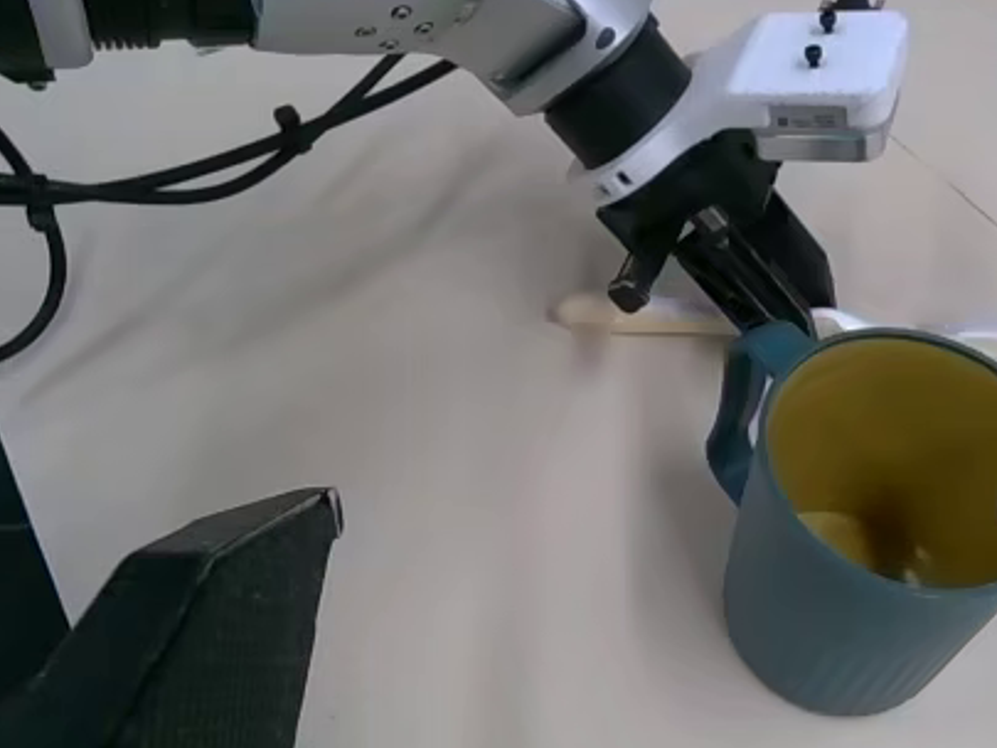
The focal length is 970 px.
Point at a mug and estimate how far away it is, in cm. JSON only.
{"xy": [865, 589], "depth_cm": 22.8}
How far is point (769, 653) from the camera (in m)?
0.282
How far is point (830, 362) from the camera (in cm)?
26.4
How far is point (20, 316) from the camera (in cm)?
36.7
